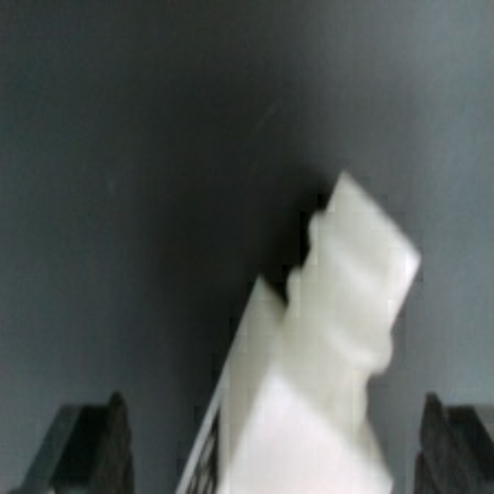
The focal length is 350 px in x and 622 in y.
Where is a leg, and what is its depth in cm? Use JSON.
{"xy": [309, 353], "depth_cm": 7.2}
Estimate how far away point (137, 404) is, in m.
0.100
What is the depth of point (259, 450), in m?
0.070
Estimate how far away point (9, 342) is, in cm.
9.5
